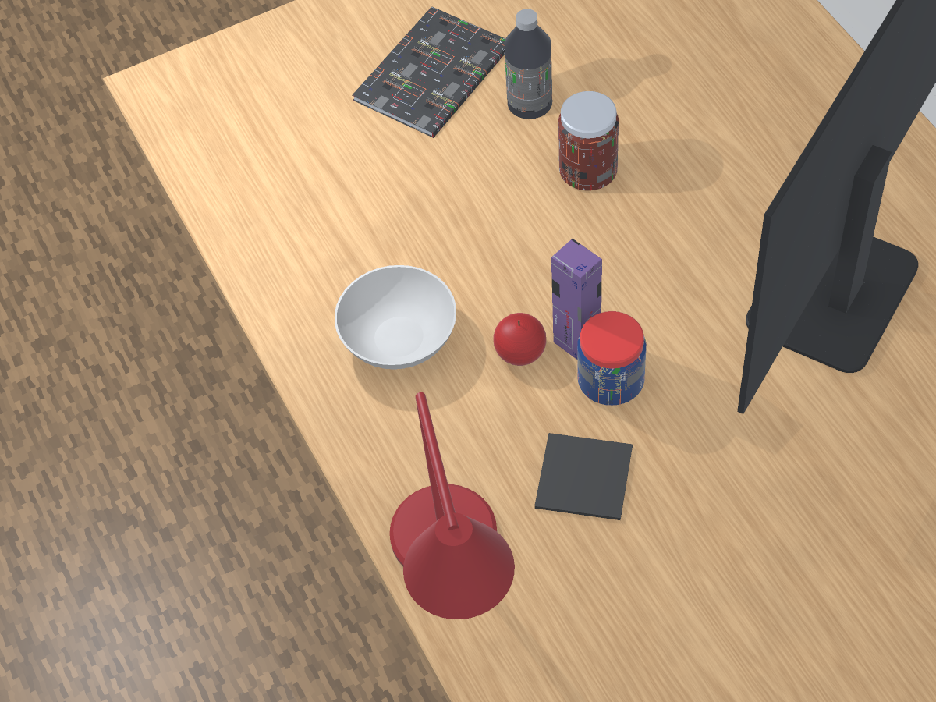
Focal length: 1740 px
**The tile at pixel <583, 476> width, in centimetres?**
About 11 cm

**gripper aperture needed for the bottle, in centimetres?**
About 6 cm

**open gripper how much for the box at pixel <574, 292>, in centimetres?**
About 6 cm

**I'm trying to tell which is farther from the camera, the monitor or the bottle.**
The bottle

